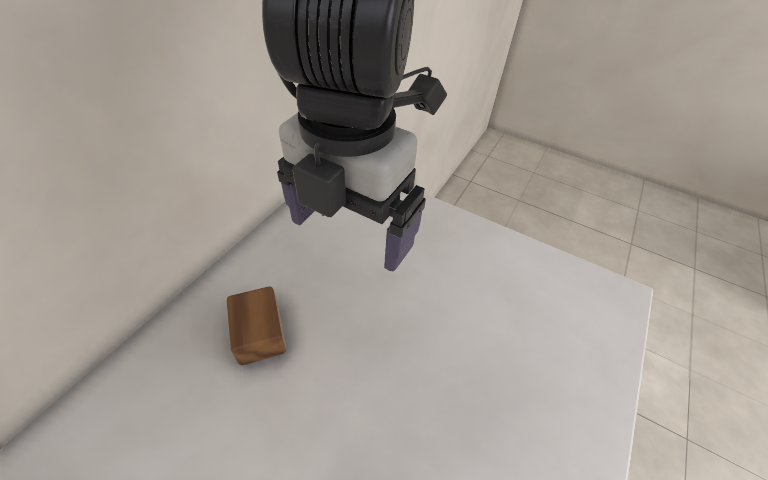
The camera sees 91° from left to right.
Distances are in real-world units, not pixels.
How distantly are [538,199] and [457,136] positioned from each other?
1.980ft

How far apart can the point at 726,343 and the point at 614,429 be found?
4.964 feet

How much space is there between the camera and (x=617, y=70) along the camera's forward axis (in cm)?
204.9

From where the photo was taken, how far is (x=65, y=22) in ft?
1.33

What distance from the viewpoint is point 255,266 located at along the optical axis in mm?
769

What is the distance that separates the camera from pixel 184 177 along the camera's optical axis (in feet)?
2.04

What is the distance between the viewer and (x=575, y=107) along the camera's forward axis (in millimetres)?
2276

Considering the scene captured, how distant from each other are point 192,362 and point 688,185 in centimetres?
269.5

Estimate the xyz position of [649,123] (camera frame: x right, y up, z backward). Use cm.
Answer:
(148.8, 65.3, -213.1)

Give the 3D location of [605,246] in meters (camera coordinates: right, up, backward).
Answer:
(1.141, -0.033, -1.959)

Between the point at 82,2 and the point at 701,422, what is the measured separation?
2022 millimetres

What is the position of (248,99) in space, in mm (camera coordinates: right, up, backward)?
(-239, 248, -671)

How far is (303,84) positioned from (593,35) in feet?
7.61

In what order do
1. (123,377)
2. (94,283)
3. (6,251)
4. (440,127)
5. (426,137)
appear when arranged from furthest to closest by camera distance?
(440,127)
(426,137)
(123,377)
(94,283)
(6,251)

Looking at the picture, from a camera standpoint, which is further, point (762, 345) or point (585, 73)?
point (585, 73)

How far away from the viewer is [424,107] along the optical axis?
335 mm

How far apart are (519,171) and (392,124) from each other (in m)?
2.26

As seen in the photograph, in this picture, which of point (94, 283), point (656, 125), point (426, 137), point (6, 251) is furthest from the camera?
point (656, 125)

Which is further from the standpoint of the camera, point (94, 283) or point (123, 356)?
point (123, 356)

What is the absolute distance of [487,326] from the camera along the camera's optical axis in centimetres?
70.3

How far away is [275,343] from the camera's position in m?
0.61

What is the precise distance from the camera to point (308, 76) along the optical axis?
0.22 metres

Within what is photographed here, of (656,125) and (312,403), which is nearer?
(312,403)
